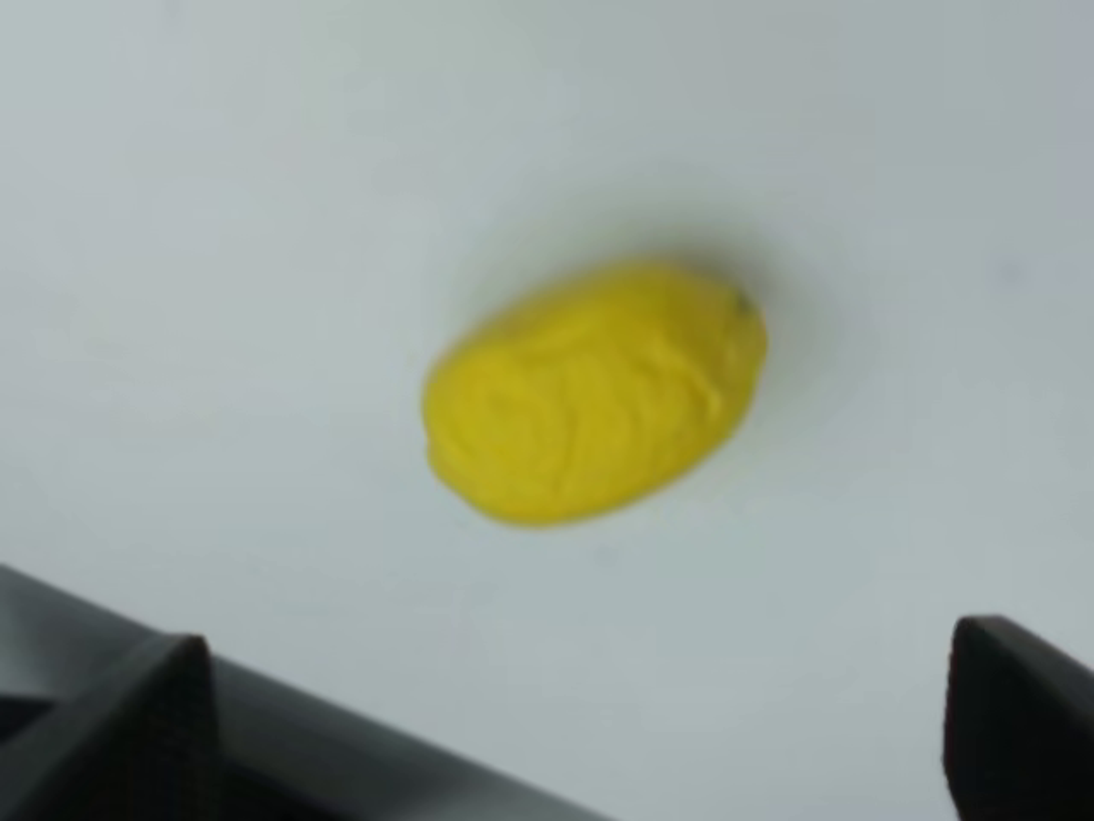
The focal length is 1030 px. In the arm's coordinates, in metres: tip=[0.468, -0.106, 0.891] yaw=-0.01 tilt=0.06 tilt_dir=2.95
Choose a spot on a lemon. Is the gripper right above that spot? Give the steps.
Lemon: pixel (594, 394)
Spot straight below the gripper: (594, 383)
Offset right in the picture ≈ 0.000 m
Offset up in the picture ≈ -0.003 m
Picture right, in the arm's axes = (cos(yaw), sin(yaw)) = (cos(-0.01), sin(-0.01)) = (1.000, -0.010)
Picture up, in the arm's axes = (-sin(yaw), cos(yaw)) = (0.010, 1.000)
Move = offset right · picture right + offset up · picture up = 0.000 · (1.000, -0.010) + (-0.003) · (0.010, 1.000) = (0.000, -0.003) m
Target = tip + move = (0.468, -0.106) + (0.000, -0.003) = (0.468, -0.109) m
Length of the move = √(0.000² + (-0.003)²) = 0.003 m
Lined up (within 0.02 m)? 0.003 < 0.02, so yes
